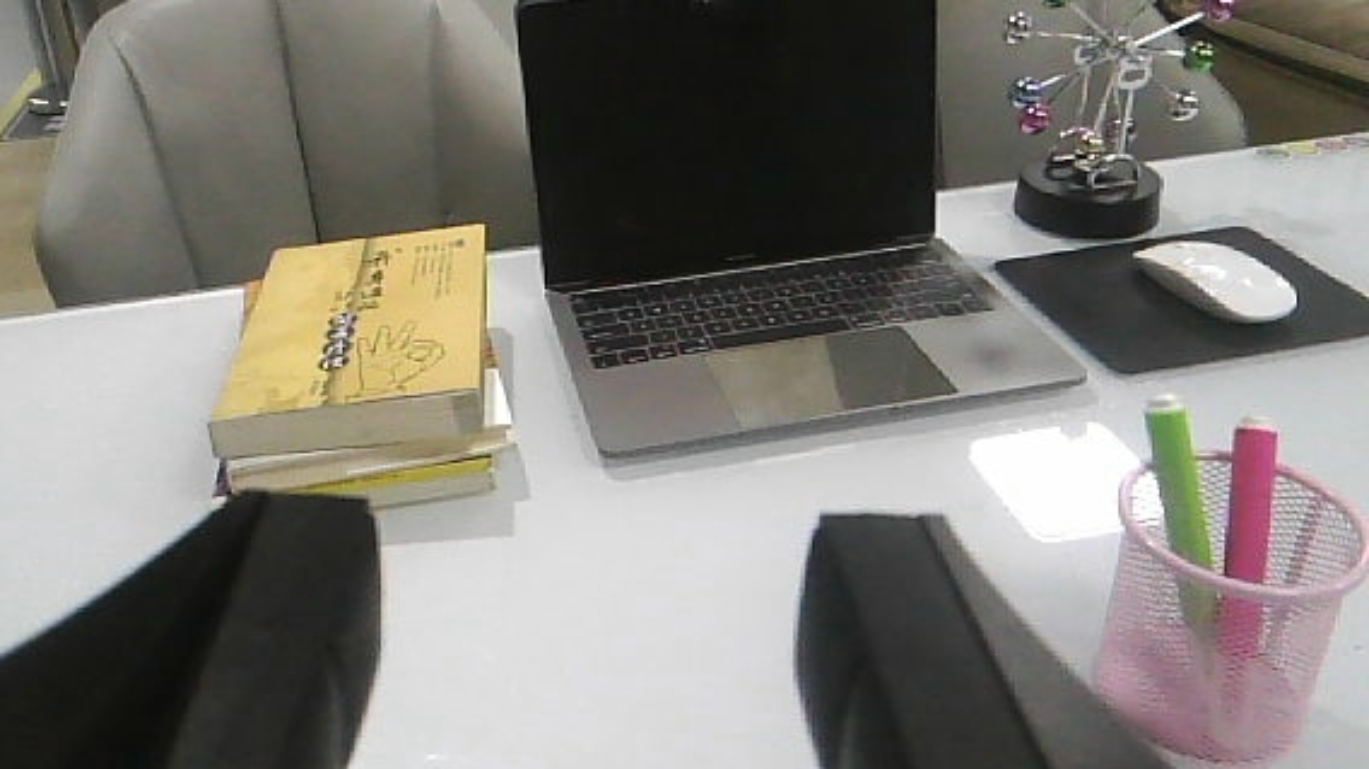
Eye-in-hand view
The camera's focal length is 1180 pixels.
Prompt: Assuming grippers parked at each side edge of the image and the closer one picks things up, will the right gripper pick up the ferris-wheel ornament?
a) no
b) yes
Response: b

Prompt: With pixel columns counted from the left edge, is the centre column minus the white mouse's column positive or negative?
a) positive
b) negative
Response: b

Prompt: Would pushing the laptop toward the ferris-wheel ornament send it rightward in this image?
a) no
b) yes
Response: b

